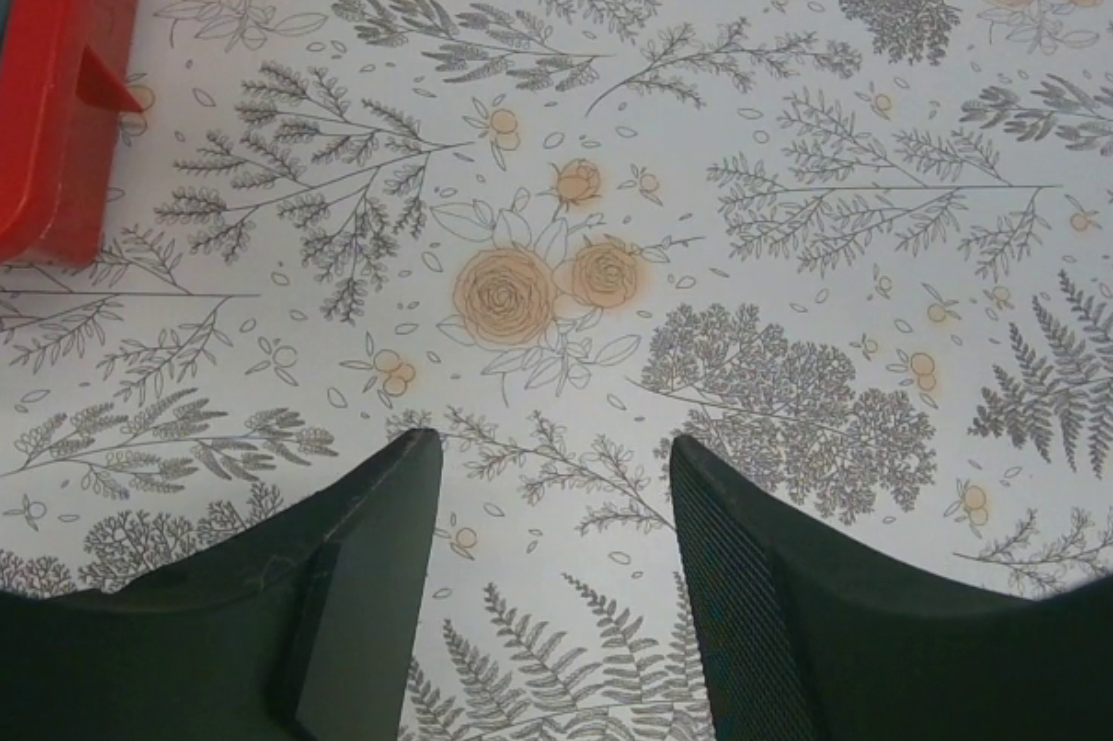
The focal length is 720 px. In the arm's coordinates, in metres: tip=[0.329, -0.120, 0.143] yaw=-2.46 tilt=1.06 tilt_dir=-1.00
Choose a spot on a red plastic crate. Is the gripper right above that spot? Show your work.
Red plastic crate: at (61, 98)
Going straight down, the gripper lands at: (491, 467)
Error right in the image ≈ -0.127 m
Error up in the image ≈ 0.096 m
Image right, in the arm's axes = (cos(yaw), sin(yaw)) = (cos(-2.46), sin(-2.46)) = (-0.777, -0.630)
Image up, in the arm's axes = (-sin(yaw), cos(yaw)) = (0.630, -0.777)
Move = error right × image right + error up × image up = -0.127 × (-0.777, -0.630) + 0.096 × (0.630, -0.777) = (0.159, 0.005) m
New position = tip + move = (0.329, -0.120) + (0.159, 0.005) = (0.488, -0.115) m
Length of the move = √(0.159² + 0.005²) = 0.159 m
Lined up (within 0.02 m)? 0.159 ≥ 0.02, so no
